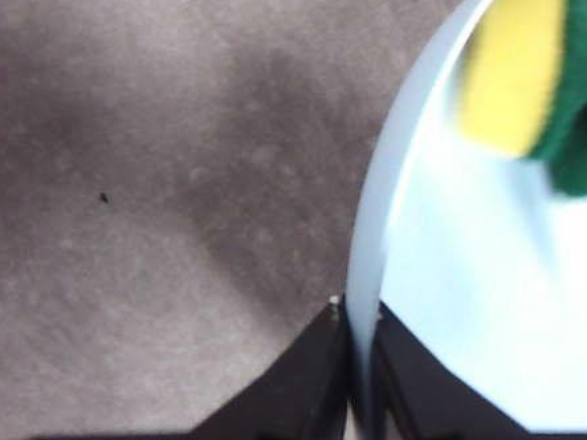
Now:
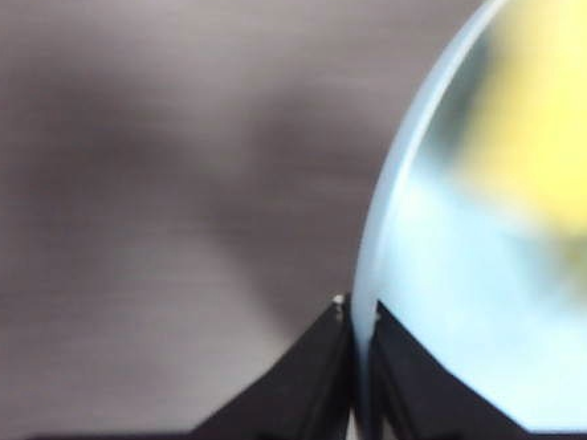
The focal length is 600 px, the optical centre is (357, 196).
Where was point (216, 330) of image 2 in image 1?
[98, 304]
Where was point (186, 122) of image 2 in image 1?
[64, 80]
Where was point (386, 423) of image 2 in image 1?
on the gripper
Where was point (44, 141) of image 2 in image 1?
out of view
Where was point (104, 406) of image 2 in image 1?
out of view
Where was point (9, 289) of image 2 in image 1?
out of view
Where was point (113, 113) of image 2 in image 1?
out of view
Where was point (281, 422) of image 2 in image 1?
on the gripper
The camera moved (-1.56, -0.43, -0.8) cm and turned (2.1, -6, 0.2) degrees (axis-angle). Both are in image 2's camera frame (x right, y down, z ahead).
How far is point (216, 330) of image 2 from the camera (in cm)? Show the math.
Match in image 1: (98, 304)
Lens distortion: small
With the camera's turn undone = (98, 304) rotated by (-2.1, 6, -0.2) degrees = (168, 323)
Parallax in x = 168 − 216 = -48 px
Pixels from centre = 168 − 357 = -189 px
Depth = (focal length × move right − pixels from centre × move ahead) ÷ parallax = (600 × (-1.56) − (-189) × (-0.8)) ÷ (-48) = (-936 − 151.2) ÷ (-48) = -1087.2 ÷ (-48) = 22.7 cm
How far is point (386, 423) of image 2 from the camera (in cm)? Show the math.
Match in image 1: it moves with the camera, so can't triangulate
Depth ≈ 9.6 cm
